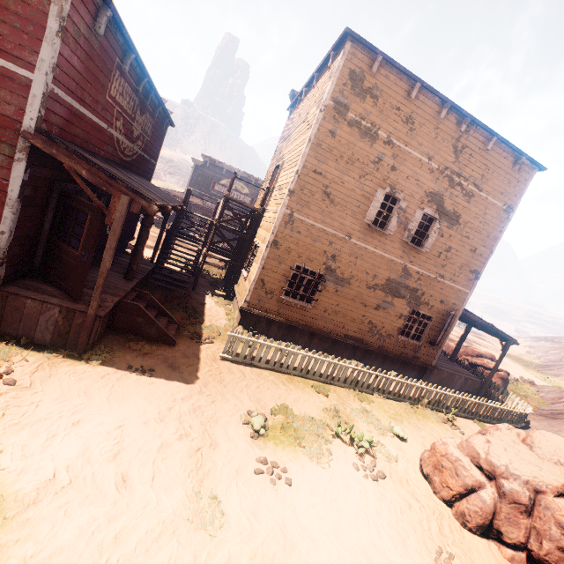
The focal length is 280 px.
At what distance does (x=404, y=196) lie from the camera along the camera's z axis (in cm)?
1142

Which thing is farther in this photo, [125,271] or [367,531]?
[125,271]

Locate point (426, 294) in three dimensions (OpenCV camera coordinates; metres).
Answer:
(6.59, 0.58, 12.89)

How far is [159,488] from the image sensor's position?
4.17 m

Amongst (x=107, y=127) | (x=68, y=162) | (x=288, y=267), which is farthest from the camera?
(x=288, y=267)

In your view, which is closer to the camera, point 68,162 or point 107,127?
point 68,162

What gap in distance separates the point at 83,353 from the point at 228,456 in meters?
3.95

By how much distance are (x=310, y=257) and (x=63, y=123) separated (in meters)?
8.14

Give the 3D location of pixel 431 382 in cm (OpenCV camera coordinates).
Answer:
(756, 507, 1428)

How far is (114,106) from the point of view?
7.87 m

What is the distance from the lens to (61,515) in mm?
3371

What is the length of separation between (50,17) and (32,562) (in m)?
7.78

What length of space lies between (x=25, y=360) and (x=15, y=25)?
19.4 feet

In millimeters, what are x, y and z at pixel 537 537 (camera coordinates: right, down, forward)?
(4919, 4919, 5438)

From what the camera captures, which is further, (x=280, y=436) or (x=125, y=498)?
(x=280, y=436)

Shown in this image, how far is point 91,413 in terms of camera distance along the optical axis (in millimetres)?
4891

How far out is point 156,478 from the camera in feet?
14.0

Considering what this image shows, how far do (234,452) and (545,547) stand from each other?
239 inches

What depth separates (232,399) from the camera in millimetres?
6809

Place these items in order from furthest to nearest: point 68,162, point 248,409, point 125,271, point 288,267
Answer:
1. point 288,267
2. point 125,271
3. point 248,409
4. point 68,162

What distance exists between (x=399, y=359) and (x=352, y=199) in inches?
314

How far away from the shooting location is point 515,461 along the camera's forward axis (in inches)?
242

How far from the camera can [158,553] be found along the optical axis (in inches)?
134
